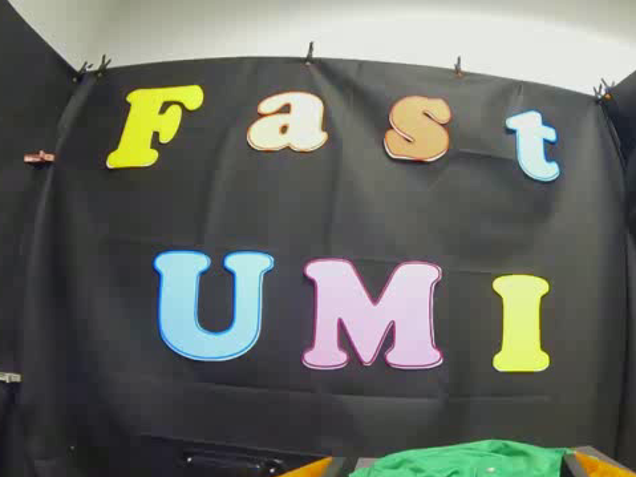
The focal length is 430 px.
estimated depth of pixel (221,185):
123.2 centimeters
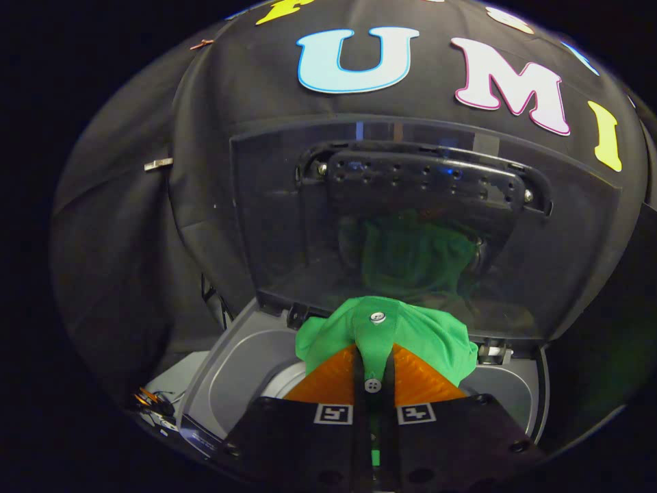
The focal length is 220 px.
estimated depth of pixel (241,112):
50.4 centimeters
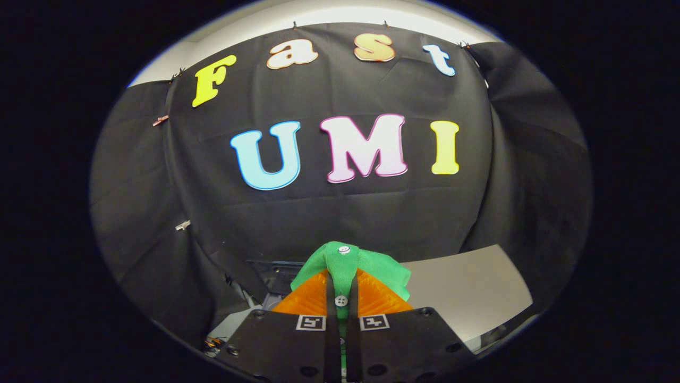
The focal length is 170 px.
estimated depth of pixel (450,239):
88.4 centimeters
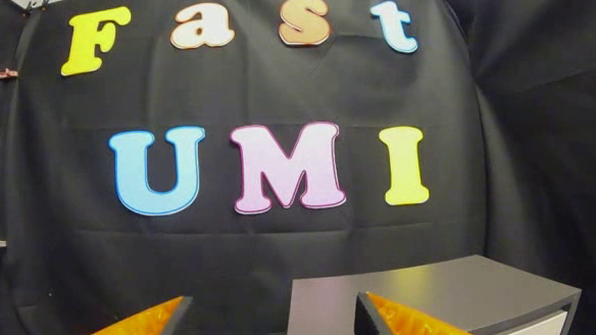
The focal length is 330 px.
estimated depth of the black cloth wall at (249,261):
99.0 centimeters
